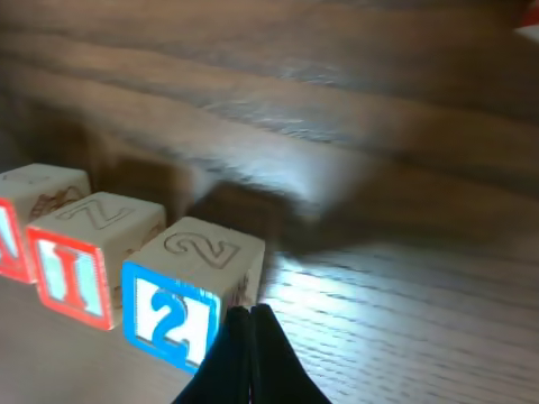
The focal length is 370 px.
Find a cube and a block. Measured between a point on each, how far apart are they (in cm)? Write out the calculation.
Cube: at (84, 237), depth: about 10.0 cm
Block: at (192, 274), depth: about 9.1 cm
Difference in the image plane: about 3.2 cm
Depth difference = 10.0 - 9.1 = 0.9 cm
Straight-line distance = sqrt(difference in the image plane^2 + depth difference^2) = sqrt(3.2^2 + 0.9^2) = 3.3 cm
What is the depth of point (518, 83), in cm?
7.4
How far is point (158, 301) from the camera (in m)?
0.092
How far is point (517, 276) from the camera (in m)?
0.086
